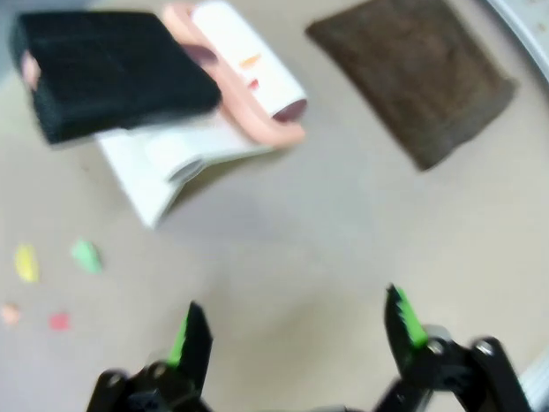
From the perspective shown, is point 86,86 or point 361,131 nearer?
point 86,86

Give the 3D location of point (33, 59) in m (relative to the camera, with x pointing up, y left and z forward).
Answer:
(0.059, 0.095, 0.090)

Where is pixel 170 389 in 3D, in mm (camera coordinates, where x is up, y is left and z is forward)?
(-55, 32, 83)

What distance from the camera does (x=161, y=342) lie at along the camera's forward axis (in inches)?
8.94

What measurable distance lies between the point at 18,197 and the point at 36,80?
20.9 cm

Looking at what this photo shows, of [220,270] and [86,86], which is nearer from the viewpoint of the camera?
[86,86]

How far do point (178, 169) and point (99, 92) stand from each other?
59 mm

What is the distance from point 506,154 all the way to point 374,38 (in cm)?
17.2

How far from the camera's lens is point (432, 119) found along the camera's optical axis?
0.805 ft

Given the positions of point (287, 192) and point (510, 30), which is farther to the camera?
point (510, 30)

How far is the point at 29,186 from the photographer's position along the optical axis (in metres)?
0.232

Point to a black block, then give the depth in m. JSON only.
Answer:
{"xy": [114, 72], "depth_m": 0.112}

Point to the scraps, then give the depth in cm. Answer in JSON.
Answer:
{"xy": [86, 254], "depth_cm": 23.0}

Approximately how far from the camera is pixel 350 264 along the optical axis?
9.50 inches

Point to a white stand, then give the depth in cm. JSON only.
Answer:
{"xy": [168, 159], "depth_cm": 14.7}

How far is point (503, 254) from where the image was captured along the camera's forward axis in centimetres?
25.0

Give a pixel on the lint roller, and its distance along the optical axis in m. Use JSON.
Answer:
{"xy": [245, 72], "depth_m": 0.182}

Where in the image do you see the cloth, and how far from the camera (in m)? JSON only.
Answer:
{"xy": [414, 76], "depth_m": 0.251}

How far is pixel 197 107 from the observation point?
0.141 metres

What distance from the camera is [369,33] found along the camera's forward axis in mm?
254

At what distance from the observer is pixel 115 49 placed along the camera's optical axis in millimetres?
119

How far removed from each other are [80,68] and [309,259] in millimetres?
197
